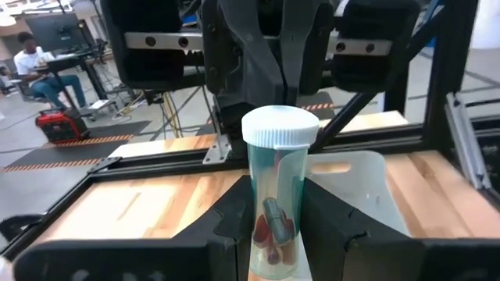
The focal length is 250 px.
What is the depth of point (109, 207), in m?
0.491
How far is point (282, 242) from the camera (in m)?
0.088
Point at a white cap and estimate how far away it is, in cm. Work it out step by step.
Location: (280, 127)
Edge pixels: (242, 127), (318, 127)
Apparent size = 318 − 242 = 76 px
Actual size ≈ 2.5 cm
Depth = focal length × actual size / apparent size = 250 × 2.5 / 76 = 8.2 cm
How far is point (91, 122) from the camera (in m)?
3.736
